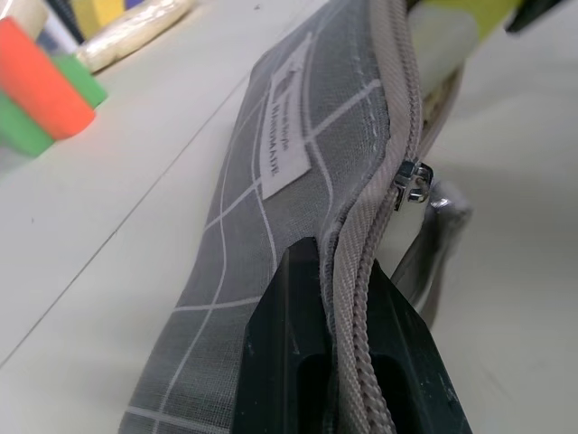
Estimate depth: the surface at column 128, row 22. [centimetres] A rough figure will do.
About 44 centimetres.
By what amount is the surface at column 483, row 280 deeper than the surface at column 382, row 17 in centimetres? A rough figure will do.
2 centimetres behind.
quick q: the surface at column 275, row 111 farther from cam than the surface at column 29, row 78? Answer yes or no.
no
